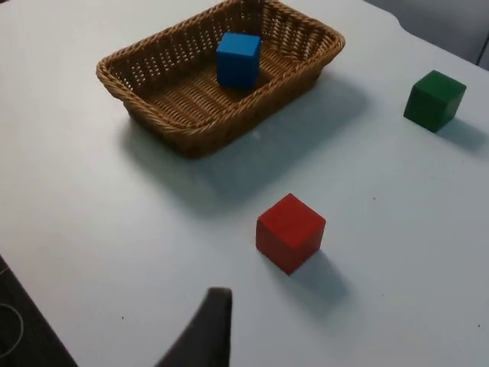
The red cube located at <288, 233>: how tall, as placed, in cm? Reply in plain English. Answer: It stands 5.1cm high.
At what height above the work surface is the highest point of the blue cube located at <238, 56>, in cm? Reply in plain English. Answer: Its top is 6.5cm up.
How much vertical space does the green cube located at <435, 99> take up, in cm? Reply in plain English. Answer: It stands 5.0cm high.
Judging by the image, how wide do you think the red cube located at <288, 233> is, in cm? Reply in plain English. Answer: About 6.7cm, judging by the image.
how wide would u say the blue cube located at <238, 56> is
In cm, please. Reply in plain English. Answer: Close to 5.8cm.
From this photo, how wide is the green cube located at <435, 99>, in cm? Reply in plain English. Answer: About 6.7cm across.
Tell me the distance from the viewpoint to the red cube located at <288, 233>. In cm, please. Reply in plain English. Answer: Estimated at 44.3cm.
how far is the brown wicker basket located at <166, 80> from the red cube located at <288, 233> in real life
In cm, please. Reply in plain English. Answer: That's roughly 32.8cm.
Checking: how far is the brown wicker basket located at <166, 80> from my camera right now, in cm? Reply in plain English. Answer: 65.6cm or so.
